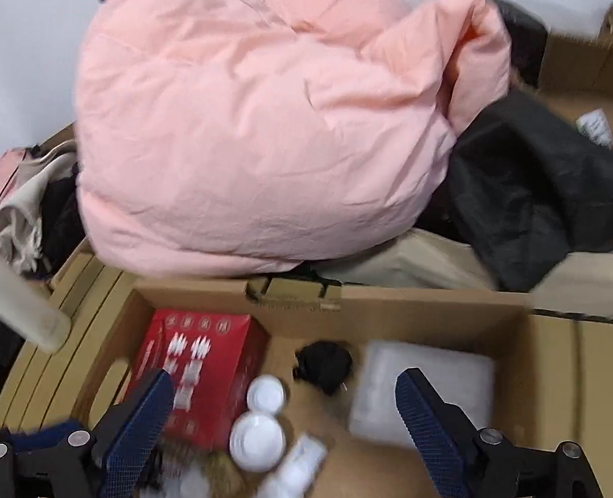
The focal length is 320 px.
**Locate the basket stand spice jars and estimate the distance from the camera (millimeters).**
The camera can't see the basket stand spice jars from here.

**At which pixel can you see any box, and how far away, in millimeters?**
(421,306), 177 mm

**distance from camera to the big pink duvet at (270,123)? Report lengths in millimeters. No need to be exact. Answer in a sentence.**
It's roughly 194 mm from the lens.

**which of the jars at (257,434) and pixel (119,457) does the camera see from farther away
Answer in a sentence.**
I'd go with the jars at (257,434).

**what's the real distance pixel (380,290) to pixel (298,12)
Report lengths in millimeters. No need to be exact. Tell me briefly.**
Best guess: 460 mm.

